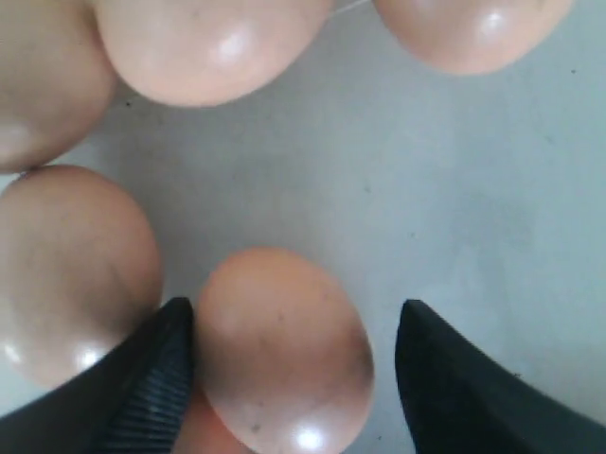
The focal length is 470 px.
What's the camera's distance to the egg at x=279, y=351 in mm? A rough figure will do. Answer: The egg at x=279, y=351 sits about 97 mm away.
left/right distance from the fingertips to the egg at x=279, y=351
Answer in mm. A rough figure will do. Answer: Roughly 4 mm to the left for the egg at x=279, y=351.
